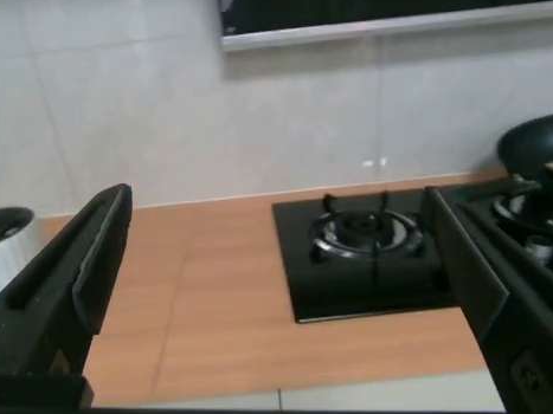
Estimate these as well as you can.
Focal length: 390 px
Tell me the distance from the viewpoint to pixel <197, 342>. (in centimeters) Somewhere near 53.5 centimeters.
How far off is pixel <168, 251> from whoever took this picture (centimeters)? 75.6 centimeters.
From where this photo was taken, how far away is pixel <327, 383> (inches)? It's about 18.7 inches away.
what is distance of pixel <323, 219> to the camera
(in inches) Roughly 31.9 inches from the viewpoint.
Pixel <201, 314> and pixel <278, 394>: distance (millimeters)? Roughly 171 millimeters in a straight line.
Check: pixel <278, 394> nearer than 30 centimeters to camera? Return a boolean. False
